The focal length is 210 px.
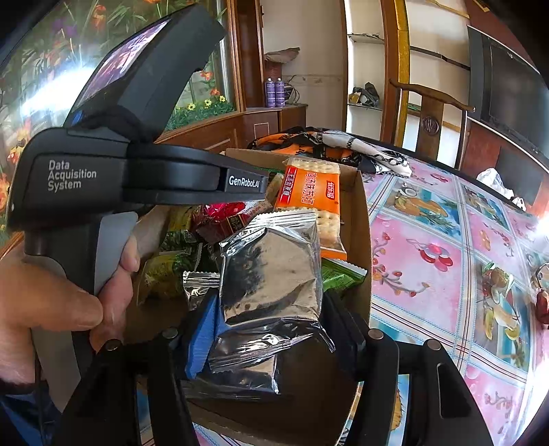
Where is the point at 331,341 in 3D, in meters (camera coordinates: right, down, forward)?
(0.029, 0.050, 0.089)

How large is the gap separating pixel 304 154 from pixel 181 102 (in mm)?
937

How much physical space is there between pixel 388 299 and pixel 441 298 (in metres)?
0.060

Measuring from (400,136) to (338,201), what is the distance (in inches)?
54.27

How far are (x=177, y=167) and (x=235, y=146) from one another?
4.346 feet

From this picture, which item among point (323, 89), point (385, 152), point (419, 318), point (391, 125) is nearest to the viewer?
point (419, 318)

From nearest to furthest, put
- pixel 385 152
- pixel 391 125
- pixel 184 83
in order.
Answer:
pixel 184 83
pixel 385 152
pixel 391 125

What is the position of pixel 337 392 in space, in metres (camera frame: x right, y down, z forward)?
(0.039, 0.091, 0.095)

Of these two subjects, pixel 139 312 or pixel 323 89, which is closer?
pixel 139 312

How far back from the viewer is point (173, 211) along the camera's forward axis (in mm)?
221

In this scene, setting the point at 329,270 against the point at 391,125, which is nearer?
the point at 329,270

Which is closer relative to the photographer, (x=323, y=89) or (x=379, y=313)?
(x=379, y=313)

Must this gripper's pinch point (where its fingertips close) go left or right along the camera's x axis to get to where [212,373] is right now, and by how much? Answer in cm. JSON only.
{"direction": "left", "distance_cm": 3.3}

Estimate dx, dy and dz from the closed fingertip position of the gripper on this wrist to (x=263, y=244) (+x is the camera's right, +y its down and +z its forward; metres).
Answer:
(-0.006, -0.032, 0.003)

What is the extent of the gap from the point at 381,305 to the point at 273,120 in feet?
4.594

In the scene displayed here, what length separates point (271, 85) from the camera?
116.4 cm

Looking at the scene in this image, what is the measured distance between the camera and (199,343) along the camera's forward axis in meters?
0.074

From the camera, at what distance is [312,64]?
3.932ft

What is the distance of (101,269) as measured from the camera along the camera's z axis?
7.2 cm

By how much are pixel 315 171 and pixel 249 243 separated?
0.117 m

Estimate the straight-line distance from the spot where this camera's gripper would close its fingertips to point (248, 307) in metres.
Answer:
0.028

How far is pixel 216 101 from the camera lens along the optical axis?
1.040 meters

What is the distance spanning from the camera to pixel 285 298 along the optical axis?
10.6 centimetres

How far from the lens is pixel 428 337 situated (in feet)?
0.395

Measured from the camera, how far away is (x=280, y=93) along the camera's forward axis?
121.0 centimetres

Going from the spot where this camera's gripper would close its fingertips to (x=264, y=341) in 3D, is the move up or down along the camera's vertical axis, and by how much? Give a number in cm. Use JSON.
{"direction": "down", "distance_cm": 1.8}

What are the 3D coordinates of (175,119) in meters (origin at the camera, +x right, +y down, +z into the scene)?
(-0.501, -0.613, 0.899)
